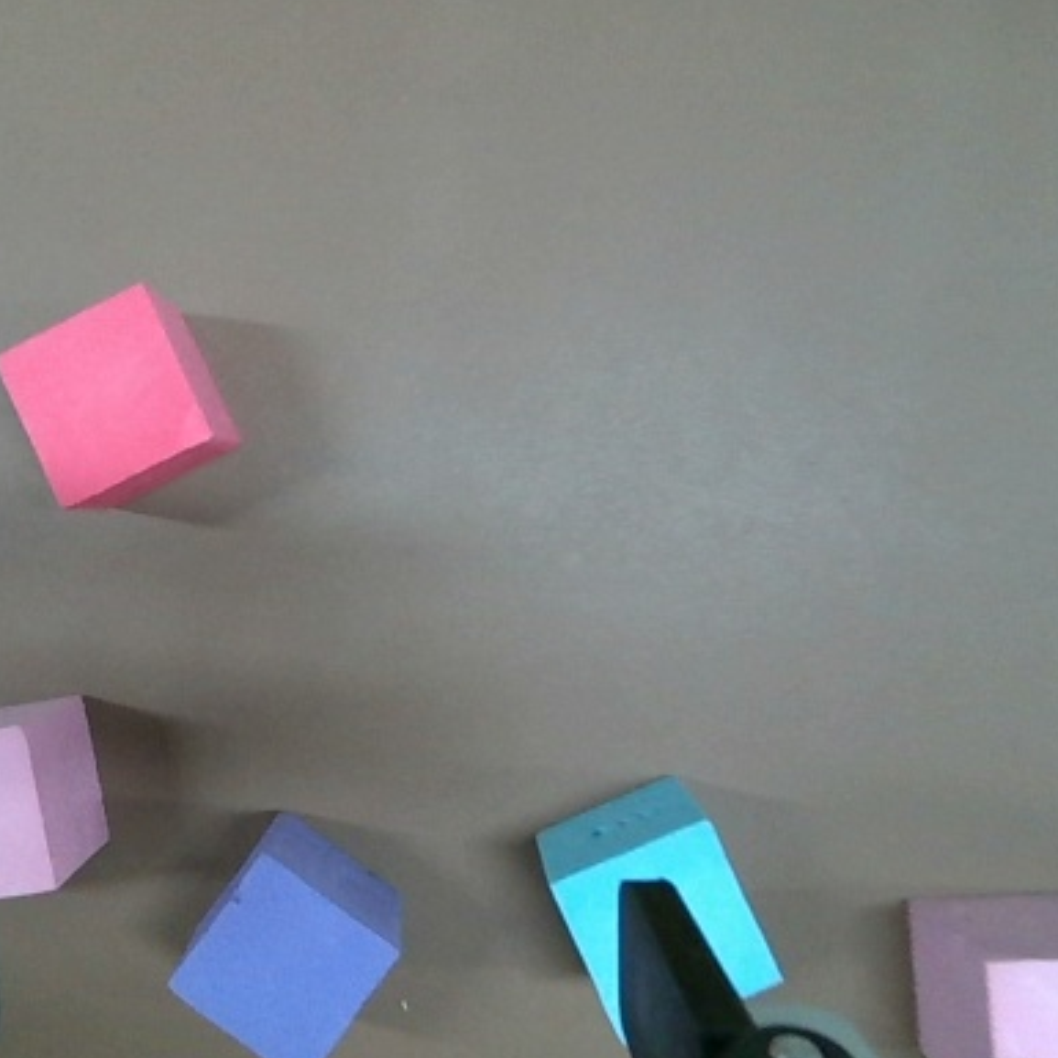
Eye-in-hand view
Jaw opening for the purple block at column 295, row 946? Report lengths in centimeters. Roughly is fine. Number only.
6
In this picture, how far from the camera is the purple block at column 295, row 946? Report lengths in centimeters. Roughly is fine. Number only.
36
